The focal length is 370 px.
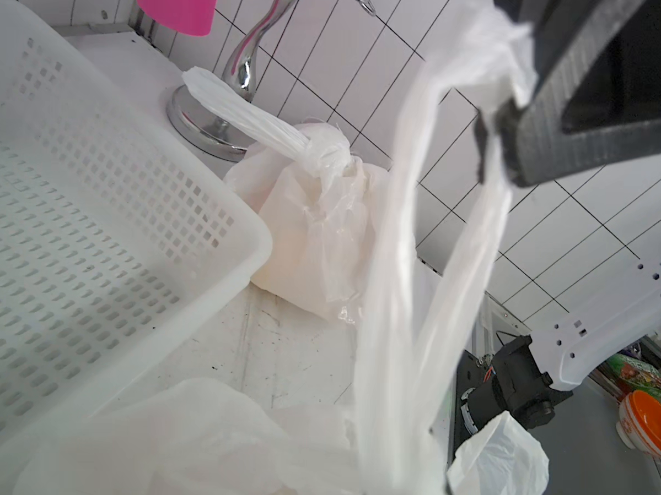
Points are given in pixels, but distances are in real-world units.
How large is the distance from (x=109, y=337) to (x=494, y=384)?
420 millimetres

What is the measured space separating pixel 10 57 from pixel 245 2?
336 mm

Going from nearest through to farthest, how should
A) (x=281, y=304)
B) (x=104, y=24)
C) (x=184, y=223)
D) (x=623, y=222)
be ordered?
(x=184, y=223), (x=281, y=304), (x=623, y=222), (x=104, y=24)

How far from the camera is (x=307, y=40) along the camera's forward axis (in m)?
0.617

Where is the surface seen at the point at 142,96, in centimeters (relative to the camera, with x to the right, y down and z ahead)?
(-25.9, -20.4, 56.8)

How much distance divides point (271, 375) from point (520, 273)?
1.681 ft

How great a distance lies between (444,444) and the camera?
45.6 centimetres

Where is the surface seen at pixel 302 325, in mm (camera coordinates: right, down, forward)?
(-28, 86, 464)

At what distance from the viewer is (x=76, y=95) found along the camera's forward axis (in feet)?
1.288

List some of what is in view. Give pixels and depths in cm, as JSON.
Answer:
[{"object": "chrome rack", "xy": [248, 55], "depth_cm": 53.7}]

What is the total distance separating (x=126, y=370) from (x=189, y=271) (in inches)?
6.50

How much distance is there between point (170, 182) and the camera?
38.7 cm

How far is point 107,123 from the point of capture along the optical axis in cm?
39.1

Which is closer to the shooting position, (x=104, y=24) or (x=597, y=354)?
(x=597, y=354)

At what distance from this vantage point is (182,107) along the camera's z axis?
1.873 ft

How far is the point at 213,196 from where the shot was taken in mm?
376

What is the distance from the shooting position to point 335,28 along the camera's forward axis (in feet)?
1.940

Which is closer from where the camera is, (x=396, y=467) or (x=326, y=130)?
(x=396, y=467)
